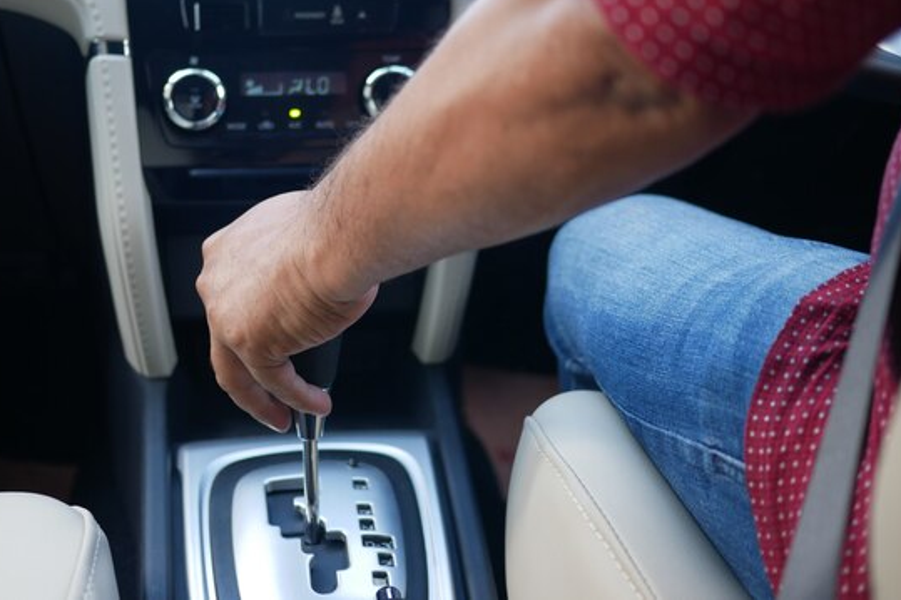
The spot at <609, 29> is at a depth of 72.8 cm.
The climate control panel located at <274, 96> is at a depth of 136.8 cm.
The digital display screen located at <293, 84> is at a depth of 136.8 cm.
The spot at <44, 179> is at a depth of 160.9 cm.
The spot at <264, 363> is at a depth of 98.0 cm.
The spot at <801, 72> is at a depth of 71.7 cm.
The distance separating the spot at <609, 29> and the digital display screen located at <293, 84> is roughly 67.1 cm.
